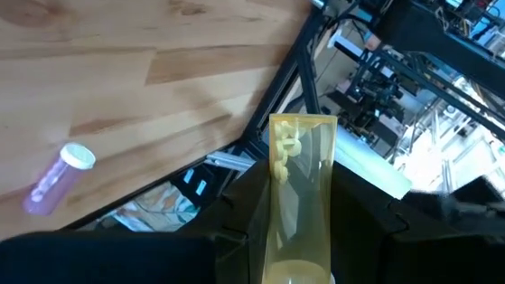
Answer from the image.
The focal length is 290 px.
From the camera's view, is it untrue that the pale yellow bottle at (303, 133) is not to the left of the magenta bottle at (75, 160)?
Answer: No
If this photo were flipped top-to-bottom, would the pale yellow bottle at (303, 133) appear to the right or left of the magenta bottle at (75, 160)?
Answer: Right
